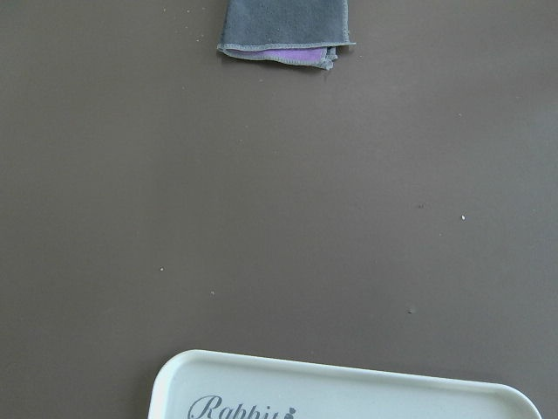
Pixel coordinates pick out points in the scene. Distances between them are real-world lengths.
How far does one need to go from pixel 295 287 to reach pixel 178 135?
0.19 meters

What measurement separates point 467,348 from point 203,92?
13.39 inches

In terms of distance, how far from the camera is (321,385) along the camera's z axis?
0.33m

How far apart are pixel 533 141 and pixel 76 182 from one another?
1.440 feet

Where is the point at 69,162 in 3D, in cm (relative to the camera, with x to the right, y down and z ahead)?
(-21.0, -4.5, 40.1)

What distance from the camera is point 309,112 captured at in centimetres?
40.0

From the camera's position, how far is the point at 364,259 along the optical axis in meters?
0.36

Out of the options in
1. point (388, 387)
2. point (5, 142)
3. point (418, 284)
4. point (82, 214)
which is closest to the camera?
point (388, 387)

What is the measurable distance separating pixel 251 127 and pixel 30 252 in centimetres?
24.1

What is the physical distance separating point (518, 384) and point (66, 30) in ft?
1.83

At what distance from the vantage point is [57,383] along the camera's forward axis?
34.7 centimetres

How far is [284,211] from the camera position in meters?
0.37

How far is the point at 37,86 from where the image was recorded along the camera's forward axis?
427 millimetres

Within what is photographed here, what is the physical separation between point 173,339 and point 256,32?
1.011ft

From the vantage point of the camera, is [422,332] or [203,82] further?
[203,82]

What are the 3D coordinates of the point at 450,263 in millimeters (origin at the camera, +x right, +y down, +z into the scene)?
(149, 48, 353)

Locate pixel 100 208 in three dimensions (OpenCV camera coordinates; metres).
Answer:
(-0.172, 0.000, 0.387)

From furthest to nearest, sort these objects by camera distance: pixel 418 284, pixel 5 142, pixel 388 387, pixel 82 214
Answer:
pixel 5 142
pixel 82 214
pixel 418 284
pixel 388 387

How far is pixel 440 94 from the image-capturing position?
0.40 metres

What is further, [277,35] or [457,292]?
[277,35]

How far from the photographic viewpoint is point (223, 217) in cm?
37.6

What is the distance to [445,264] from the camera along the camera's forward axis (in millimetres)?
353
